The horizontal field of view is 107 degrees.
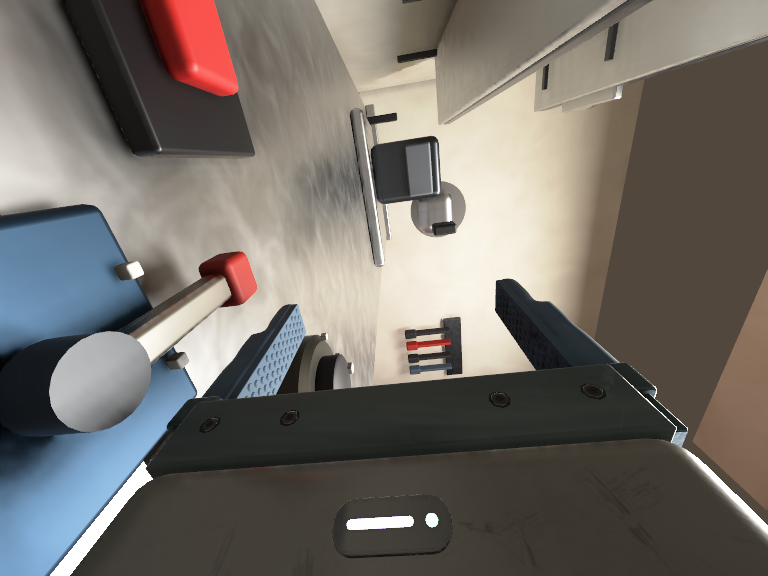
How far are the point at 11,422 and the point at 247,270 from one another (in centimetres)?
9.8

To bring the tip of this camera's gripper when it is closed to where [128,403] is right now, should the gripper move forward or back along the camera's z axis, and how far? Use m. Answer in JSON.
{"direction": "back", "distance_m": 0.075}

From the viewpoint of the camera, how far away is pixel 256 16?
0.306 metres

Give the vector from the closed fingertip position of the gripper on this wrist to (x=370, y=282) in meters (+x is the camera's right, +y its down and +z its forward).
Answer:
(-0.056, -0.031, 0.874)

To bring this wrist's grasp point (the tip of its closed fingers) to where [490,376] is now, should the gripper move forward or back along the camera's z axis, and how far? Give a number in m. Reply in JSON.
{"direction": "back", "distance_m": 0.090}

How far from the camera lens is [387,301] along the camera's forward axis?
116.64 inches

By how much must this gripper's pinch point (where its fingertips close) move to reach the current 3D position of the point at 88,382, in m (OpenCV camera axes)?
(-0.089, 0.015, -0.085)

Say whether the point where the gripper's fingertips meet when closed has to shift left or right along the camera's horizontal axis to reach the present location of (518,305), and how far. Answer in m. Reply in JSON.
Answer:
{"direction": "right", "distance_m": 0.053}

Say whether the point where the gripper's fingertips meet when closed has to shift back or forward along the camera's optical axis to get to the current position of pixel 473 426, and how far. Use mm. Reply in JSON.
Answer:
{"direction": "back", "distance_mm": 103}

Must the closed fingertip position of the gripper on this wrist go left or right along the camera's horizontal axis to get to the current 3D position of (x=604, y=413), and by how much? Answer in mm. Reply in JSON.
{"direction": "right", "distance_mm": 39}

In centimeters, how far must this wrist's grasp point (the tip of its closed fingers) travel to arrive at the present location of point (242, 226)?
15.0

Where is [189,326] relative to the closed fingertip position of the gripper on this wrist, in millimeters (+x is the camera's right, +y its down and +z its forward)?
(-87, 5, -46)

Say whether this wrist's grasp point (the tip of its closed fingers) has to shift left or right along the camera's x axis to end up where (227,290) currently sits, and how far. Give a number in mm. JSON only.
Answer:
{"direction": "left", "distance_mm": 87}

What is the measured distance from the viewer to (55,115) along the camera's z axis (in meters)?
0.108

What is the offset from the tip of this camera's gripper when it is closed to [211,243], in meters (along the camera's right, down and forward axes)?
(-0.122, -0.041, 0.025)

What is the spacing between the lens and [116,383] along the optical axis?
8.6 cm

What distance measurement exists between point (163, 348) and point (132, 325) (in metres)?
0.012

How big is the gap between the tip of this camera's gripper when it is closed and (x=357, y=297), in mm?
566

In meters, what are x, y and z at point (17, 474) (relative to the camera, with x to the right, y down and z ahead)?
(-0.098, 0.050, 0.076)
